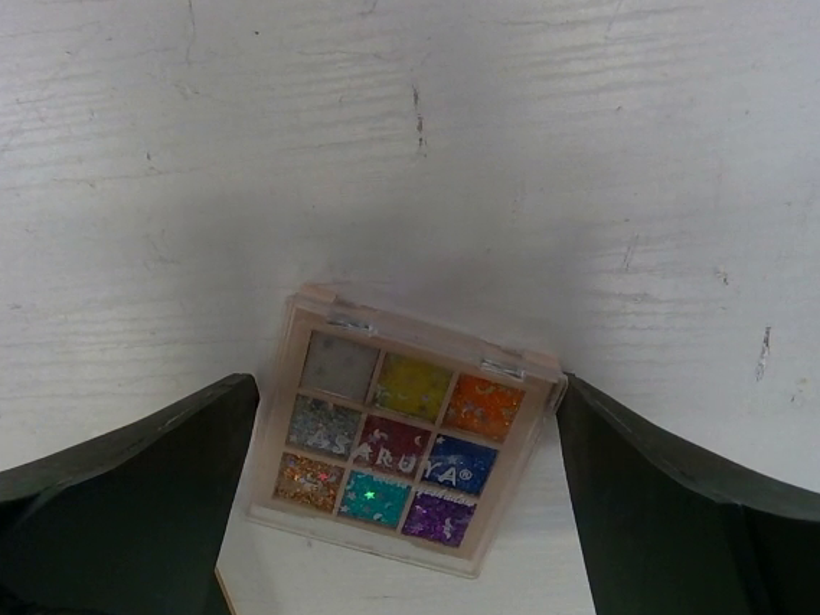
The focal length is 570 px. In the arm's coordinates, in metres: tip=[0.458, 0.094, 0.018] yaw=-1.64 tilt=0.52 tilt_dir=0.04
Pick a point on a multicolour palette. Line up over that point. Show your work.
Multicolour palette: pixel (395, 454)
Where the gripper would land: (404, 391)
Offset right in the picture ≈ -0.003 m
Offset up in the picture ≈ -0.018 m
Picture right, in the arm's axes = (cos(yaw), sin(yaw)) = (cos(-1.64), sin(-1.64)) = (-0.069, -0.998)
Picture up, in the arm's axes = (-sin(yaw), cos(yaw)) = (0.998, -0.069)
Move = offset right * picture right + offset up * picture up = -0.003 * (-0.069, -0.998) + (-0.018) * (0.998, -0.069) = (-0.018, 0.004) m
Target = tip + move = (0.458, 0.094) + (-0.018, 0.004) = (0.440, 0.098) m
Length of the move = sqrt((-0.018)^2 + 0.004^2) = 0.018 m
Lined up to begin with (within 0.02 m)? 0.018 < 0.02, so yes
